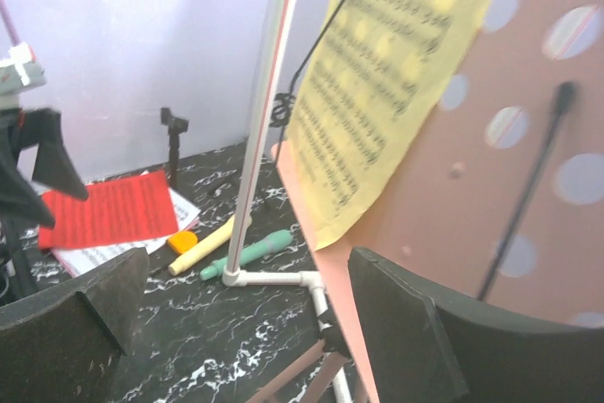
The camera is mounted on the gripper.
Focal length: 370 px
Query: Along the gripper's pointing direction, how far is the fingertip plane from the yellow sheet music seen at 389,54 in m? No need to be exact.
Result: 0.17
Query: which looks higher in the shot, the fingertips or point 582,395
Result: The fingertips
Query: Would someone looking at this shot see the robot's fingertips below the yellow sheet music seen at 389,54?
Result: Yes
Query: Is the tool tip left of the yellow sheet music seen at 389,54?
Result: Yes
